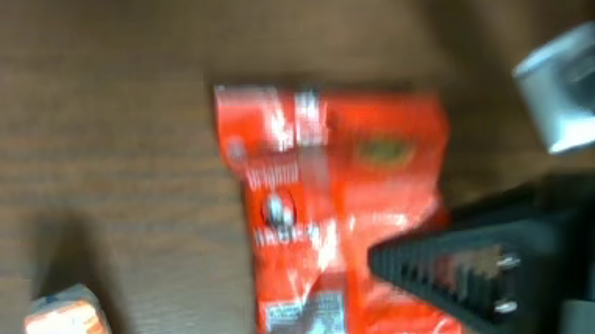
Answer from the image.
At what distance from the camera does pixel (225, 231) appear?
I'd say 26.3cm.
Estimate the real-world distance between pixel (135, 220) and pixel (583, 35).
20.6cm or so.
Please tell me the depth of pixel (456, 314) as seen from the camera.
Maybe 21.3cm.
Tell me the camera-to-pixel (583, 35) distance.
Looks like 17.7cm.
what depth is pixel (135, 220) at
The depth is 25.0cm.
